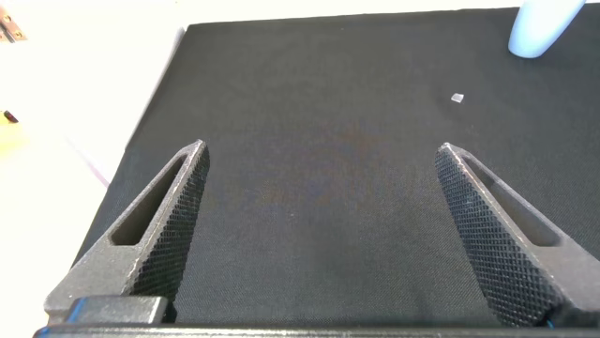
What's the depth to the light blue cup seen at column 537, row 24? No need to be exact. 18 inches
